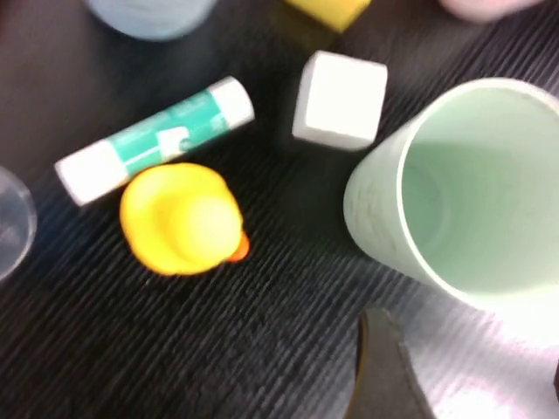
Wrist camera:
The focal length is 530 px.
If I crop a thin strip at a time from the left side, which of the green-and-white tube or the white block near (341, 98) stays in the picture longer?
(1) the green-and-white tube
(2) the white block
(2)
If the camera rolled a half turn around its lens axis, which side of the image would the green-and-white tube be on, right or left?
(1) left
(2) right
(2)
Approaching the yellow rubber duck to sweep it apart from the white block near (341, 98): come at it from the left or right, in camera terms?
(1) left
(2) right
(2)
